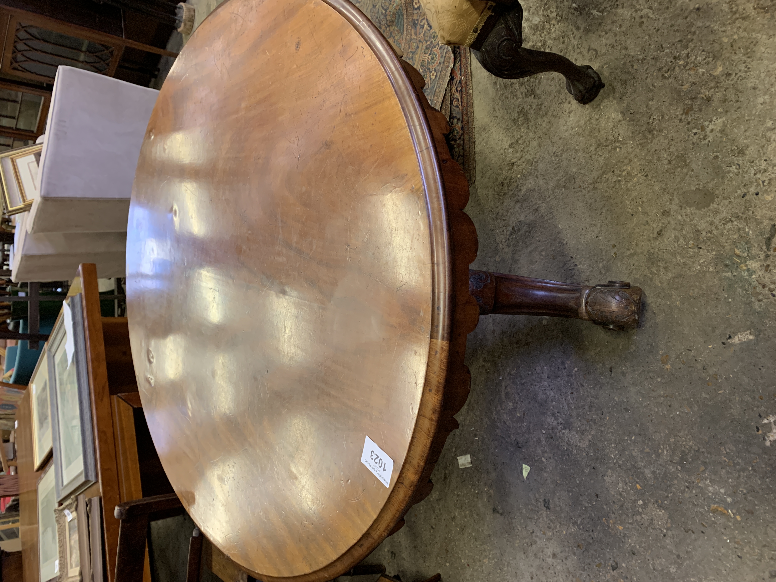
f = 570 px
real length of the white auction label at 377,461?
85 millimeters.
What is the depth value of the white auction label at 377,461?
976 millimeters.
